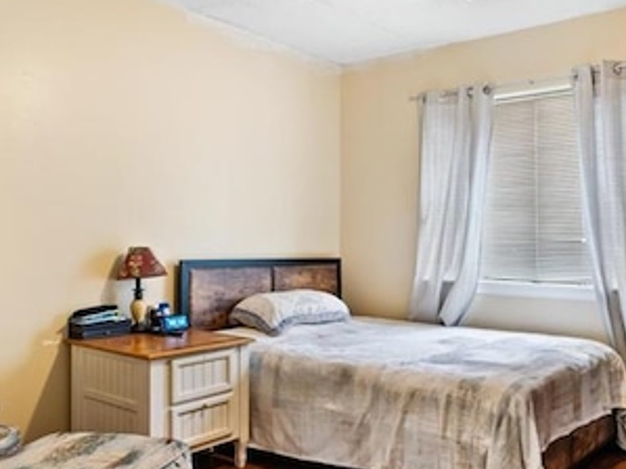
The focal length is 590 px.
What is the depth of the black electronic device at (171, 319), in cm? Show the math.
Edges: (147, 320), (189, 320)
Actual size ≈ 23.5 cm
Apparent size = 189 − 147 = 42 px
Distance from the camera = focal length × actual size ÷ apparent size = 590 × 23.5 ÷ 42 = 330.1 cm
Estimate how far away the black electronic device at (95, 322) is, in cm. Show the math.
Edges: (66, 326), (130, 318)
Actual size ≈ 34.1 cm
Apparent size = √((130 − 66)² + (326 − 318)²) = 64 px
Distance from the camera = focal length × actual size ÷ apparent size = 590 × 34.1 ÷ 64 = 314.4 cm
